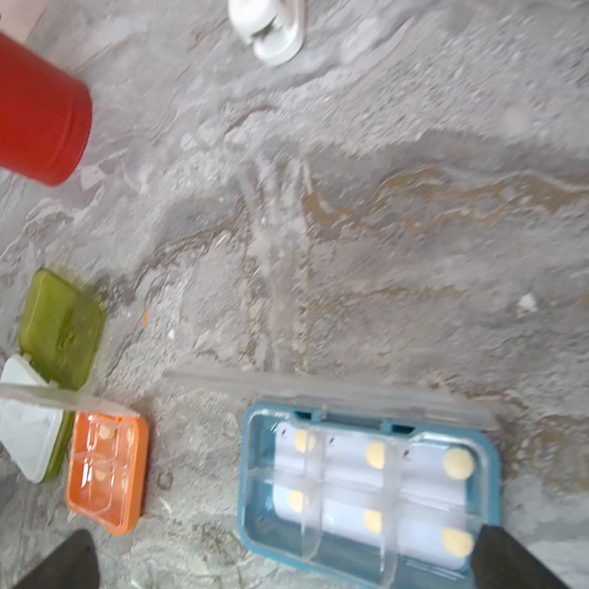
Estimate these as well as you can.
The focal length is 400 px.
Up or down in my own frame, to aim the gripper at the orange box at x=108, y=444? Down
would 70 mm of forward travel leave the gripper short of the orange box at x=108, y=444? Yes
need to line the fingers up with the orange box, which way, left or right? Left
